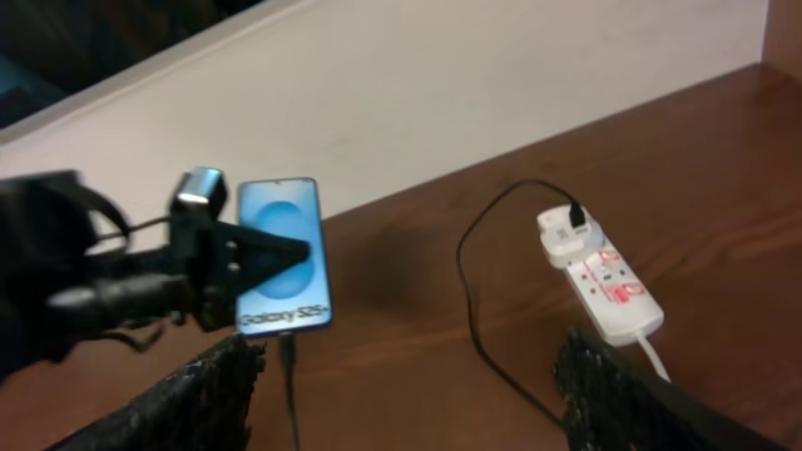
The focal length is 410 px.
the black plug at (577, 216) lateral side ... Right.
